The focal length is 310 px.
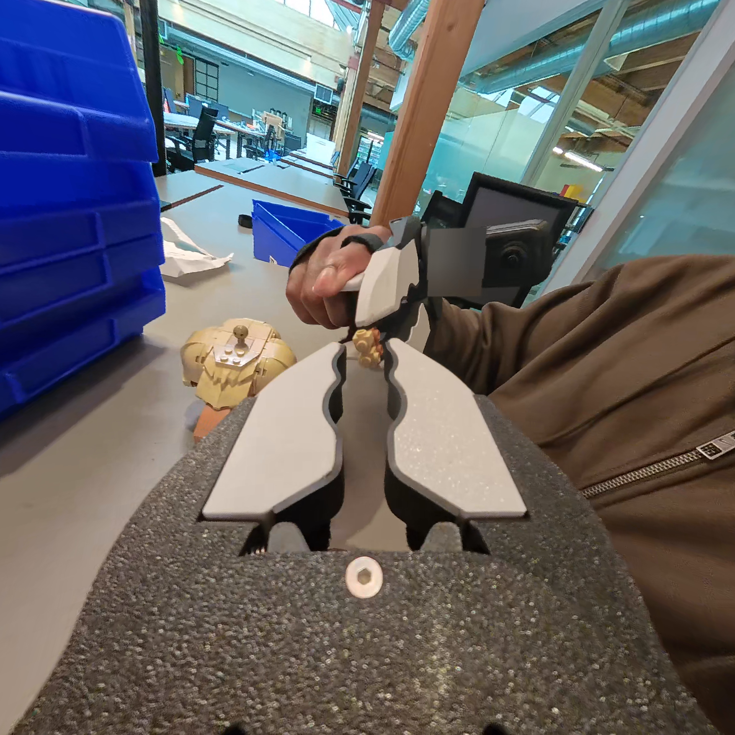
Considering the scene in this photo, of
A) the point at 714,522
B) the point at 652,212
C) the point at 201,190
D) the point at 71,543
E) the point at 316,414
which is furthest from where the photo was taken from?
the point at 652,212

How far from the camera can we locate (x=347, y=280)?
0.573ft

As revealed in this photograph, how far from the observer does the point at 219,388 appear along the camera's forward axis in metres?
0.20

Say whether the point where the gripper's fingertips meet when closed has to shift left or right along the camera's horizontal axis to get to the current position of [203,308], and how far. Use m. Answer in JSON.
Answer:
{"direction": "left", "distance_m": 0.199}

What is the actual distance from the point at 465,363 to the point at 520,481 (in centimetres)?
37.6

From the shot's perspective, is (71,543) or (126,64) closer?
(71,543)

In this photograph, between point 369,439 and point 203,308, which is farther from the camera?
point 203,308

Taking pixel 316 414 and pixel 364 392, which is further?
pixel 364 392

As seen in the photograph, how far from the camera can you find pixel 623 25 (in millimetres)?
2739

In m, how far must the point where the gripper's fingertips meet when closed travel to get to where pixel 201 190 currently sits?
1.41

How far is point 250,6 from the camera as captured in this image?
4.67m

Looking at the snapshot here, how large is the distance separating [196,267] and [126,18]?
7718mm

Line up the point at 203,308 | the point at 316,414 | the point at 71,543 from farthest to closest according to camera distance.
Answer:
1. the point at 203,308
2. the point at 71,543
3. the point at 316,414

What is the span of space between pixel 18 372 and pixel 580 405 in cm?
41.2

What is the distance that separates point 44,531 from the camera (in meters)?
0.16

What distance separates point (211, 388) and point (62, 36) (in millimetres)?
247

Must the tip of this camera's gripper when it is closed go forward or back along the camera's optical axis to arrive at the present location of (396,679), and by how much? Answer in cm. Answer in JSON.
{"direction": "back", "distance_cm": 10.4}

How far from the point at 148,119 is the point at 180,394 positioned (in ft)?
0.67

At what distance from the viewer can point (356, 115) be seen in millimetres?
4955

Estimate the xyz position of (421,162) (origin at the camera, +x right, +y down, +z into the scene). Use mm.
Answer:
(259, -979, 1475)

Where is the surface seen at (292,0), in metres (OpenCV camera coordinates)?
(-1.144, -5.574, 4.689)

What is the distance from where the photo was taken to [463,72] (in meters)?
4.20

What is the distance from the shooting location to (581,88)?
2.27 meters

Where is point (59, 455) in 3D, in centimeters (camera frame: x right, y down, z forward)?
(-19.2, 5.5, 19.2)

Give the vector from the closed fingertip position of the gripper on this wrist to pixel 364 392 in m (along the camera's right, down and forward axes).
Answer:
(-0.002, 0.037, 0.191)

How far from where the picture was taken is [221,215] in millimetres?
998

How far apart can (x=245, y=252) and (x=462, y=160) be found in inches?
161.28
